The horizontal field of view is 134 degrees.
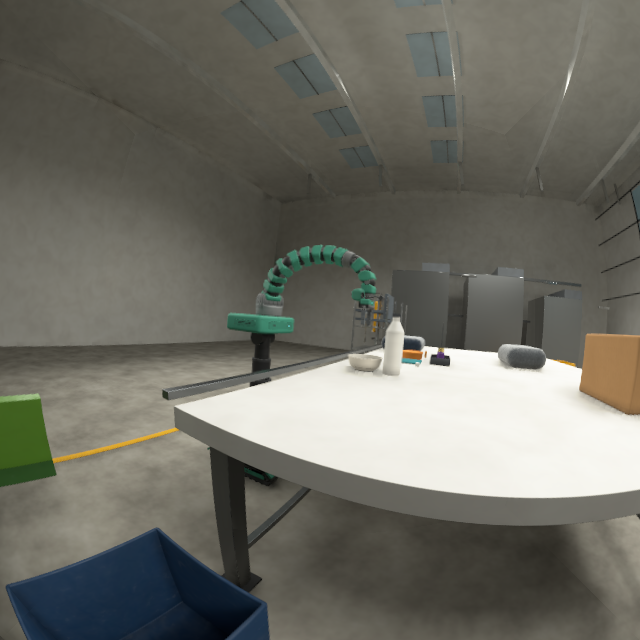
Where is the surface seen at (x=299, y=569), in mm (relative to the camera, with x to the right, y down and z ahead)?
(-84, 1018, 788)

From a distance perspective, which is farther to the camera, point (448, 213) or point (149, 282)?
point (448, 213)

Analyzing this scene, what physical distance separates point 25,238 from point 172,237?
4.069 m

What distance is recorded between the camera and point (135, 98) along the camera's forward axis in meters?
3.916

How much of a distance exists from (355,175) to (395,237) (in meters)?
2.552

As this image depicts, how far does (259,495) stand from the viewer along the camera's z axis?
1307 millimetres

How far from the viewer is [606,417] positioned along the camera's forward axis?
1.647 ft

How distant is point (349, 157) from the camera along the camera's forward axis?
714.6cm

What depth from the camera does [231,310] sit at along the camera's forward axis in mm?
9084

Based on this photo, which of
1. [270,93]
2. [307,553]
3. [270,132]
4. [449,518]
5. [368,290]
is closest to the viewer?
[449,518]

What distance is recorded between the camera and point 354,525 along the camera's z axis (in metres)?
1.106

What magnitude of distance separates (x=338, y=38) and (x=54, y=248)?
6.791 m

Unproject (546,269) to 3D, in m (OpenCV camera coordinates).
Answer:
(7.421, -1.655, 6.721)

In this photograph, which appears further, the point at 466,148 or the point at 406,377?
the point at 466,148

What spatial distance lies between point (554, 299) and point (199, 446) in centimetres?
763.7

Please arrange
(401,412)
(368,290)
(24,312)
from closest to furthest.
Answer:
(401,412) → (368,290) → (24,312)

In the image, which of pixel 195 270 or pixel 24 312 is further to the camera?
pixel 195 270

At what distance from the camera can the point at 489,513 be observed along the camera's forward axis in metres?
0.294

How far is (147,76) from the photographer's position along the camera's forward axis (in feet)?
10.954

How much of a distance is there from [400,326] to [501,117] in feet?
21.396

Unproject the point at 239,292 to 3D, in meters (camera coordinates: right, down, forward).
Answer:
(-2.848, -0.973, 9.379)

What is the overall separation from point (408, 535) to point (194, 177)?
896.0 centimetres

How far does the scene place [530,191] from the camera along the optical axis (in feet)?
21.709
